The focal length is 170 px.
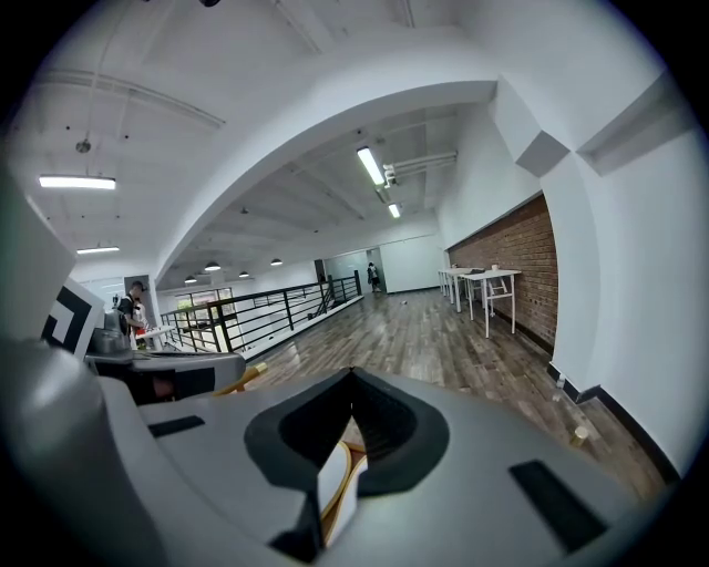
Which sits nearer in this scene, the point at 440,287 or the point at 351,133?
the point at 351,133

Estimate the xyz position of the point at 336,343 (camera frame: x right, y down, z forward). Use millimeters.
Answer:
(-274, 873, 2576)

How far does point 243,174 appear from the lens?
1239mm

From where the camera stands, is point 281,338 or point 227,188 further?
point 281,338

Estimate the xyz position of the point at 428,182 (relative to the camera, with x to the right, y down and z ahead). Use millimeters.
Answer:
(1861, -2664, 3581)

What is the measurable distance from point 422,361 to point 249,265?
5629 mm

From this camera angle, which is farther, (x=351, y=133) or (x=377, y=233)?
(x=377, y=233)

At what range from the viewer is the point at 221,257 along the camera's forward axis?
4.90 m

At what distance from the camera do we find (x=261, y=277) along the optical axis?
497.2cm

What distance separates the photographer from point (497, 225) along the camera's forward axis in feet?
5.92

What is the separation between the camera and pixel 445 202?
382.2 centimetres

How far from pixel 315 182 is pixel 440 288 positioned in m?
4.99

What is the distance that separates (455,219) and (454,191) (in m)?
0.70

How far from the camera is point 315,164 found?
9.037ft

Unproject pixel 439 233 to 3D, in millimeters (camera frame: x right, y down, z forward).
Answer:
(2868, -1865, 5119)

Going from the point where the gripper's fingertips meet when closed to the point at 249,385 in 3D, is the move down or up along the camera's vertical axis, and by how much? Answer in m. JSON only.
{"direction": "down", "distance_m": 1.048}

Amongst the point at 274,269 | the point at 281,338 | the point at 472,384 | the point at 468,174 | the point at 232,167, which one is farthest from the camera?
the point at 274,269

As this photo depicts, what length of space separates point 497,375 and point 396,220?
16.931ft

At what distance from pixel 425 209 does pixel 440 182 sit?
159.6 centimetres

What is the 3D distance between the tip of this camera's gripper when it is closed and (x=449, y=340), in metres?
2.27

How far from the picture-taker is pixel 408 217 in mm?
5202

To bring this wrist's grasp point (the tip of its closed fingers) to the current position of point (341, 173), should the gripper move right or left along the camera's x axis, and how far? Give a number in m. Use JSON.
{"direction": "left", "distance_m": 0.247}

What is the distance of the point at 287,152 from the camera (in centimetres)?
112.9

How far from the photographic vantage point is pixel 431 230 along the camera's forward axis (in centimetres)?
513.4

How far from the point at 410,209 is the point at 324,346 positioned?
4999 millimetres

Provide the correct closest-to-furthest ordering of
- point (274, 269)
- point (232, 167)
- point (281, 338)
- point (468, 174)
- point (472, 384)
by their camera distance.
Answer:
point (472, 384)
point (232, 167)
point (468, 174)
point (281, 338)
point (274, 269)

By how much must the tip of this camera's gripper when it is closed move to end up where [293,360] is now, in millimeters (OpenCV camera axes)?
(-835, 947, 2058)
